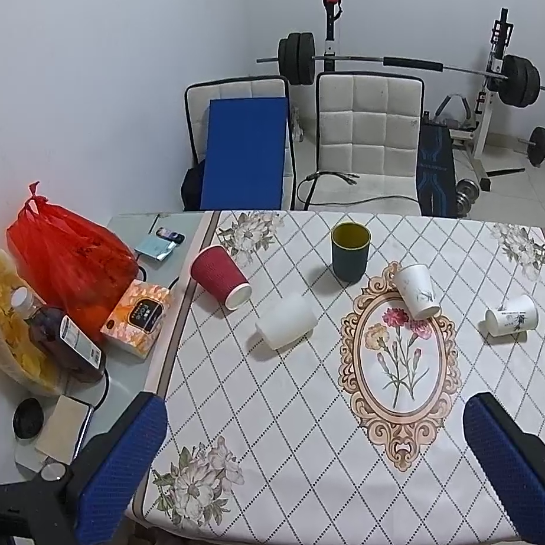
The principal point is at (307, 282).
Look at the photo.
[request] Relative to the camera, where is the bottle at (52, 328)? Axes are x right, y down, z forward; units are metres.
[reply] [-0.435, 0.067, 0.490]
